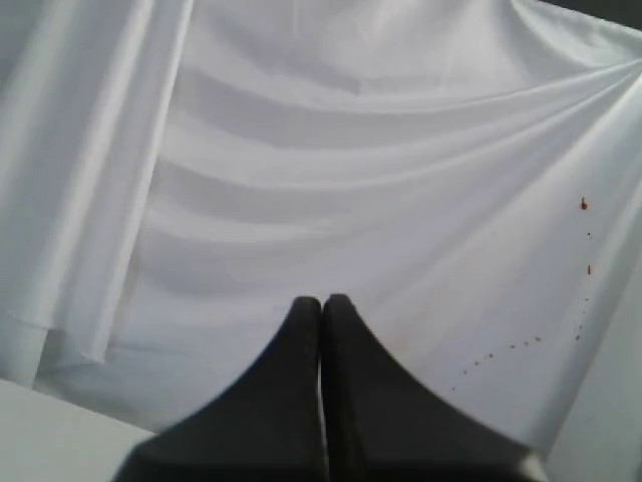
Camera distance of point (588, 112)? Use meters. Approximately 0.864m.
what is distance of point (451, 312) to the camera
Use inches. Looks like 33.4in.
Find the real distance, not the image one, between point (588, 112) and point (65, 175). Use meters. Roughly 0.863m in a straight line.
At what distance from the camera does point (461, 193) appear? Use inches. Looks like 33.6in.
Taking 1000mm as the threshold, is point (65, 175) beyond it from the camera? no
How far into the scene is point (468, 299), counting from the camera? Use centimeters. It's roughly 85.0cm from the lens.
